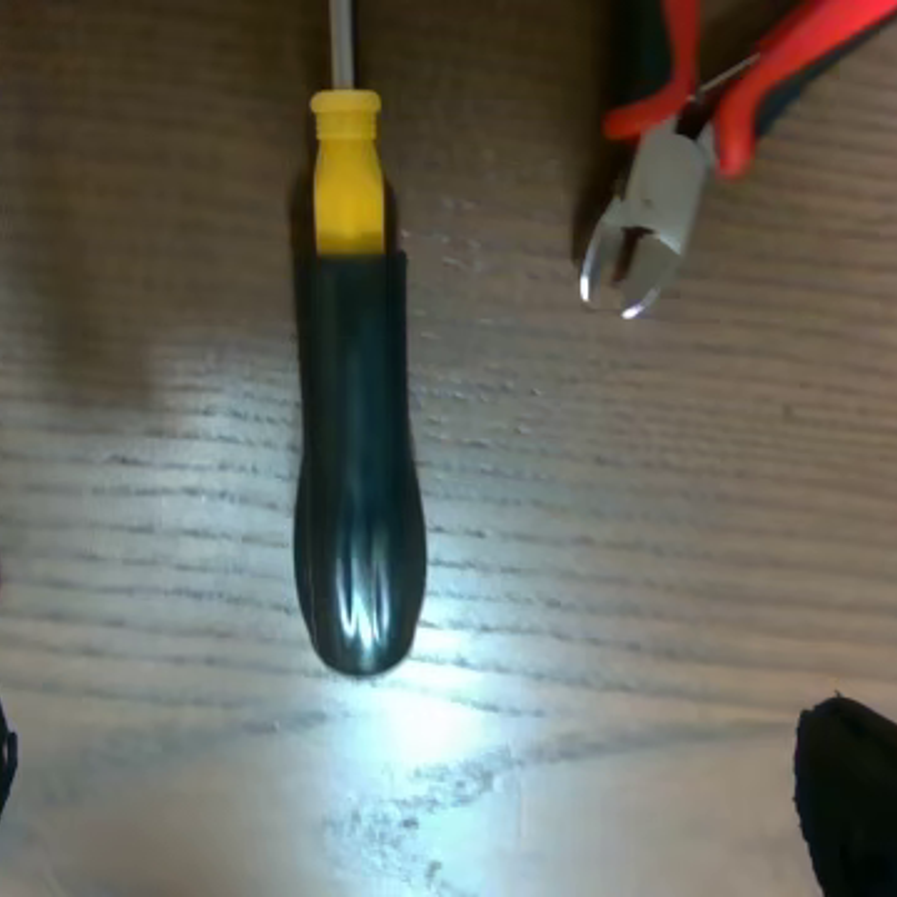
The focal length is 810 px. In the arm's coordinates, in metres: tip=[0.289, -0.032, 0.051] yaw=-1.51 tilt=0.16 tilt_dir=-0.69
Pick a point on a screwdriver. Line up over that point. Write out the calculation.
Screwdriver: pixel (360, 502)
Spot straight below the gripper: (374, 567)
Error right in the image ≈ -0.001 m
Error up in the image ≈ 0.011 m
Image right, in the arm's axes = (cos(yaw), sin(yaw)) = (cos(-1.51), sin(-1.51)) = (0.061, -0.998)
Image up, in the arm's axes = (-sin(yaw), cos(yaw)) = (0.998, 0.061)
Move = error right * image right + error up * image up = -0.001 * (0.061, -0.998) + 0.011 * (0.998, 0.061) = (0.011, 0.002) m
Goal = tip + move = (0.289, -0.032) + (0.011, 0.002) = (0.300, -0.030) m
Distance to move = sqrt(0.011^2 + 0.002^2) = 0.011 m
Lined up already (within 0.02 m)? 0.011 < 0.02, so yes
